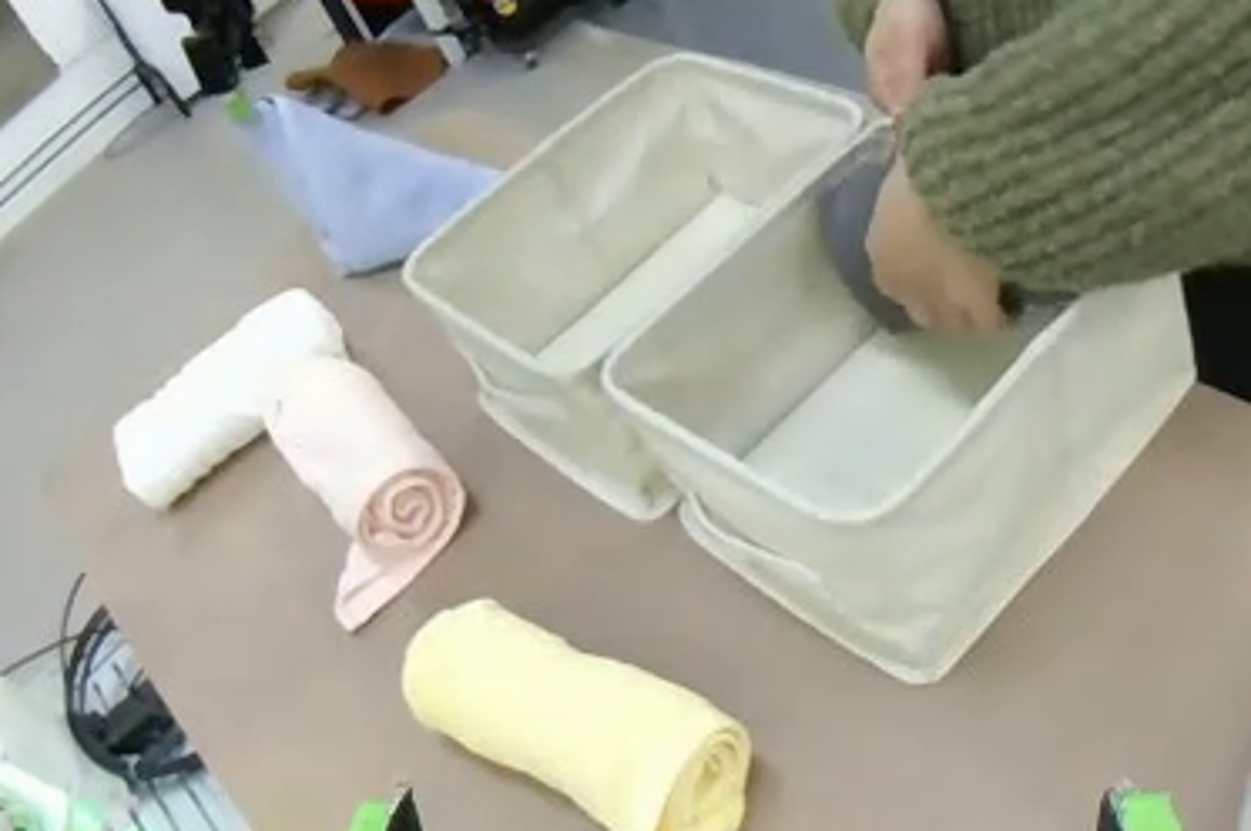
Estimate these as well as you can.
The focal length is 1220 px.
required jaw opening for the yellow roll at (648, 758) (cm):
7.5
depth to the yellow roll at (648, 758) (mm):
578
